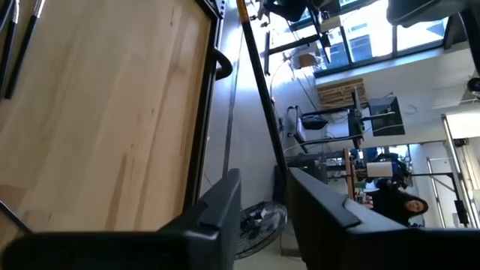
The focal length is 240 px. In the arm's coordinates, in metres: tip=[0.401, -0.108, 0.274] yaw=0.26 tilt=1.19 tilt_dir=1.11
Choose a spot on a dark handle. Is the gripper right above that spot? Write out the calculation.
Dark handle: pixel (32, 23)
Where the gripper would land: (15, 209)
Error right in the image ≈ -0.050 m, after correcting for the viewing angle (in raw pixels, the point is right of the landing spot)
Error up in the image ≈ 0.200 m
Image right, in the arm's axes = (cos(yaw), sin(yaw)) = (cos(0.26), sin(0.26)) = (0.966, 0.257)
Image up, in the arm's axes = (-sin(yaw), cos(yaw)) = (-0.257, 0.966)
Move = error right × image right + error up × image up = -0.050 × (0.966, 0.257) + 0.200 × (-0.257, 0.966) = (-0.100, 0.180) m
New position = tip + move = (0.401, -0.108) + (-0.100, 0.180) = (0.301, 0.072) m
Length of the move = √((-0.100)² + 0.180²) = 0.206 m
Lined up (within 0.02 m)? 0.206 ≥ 0.02, so no
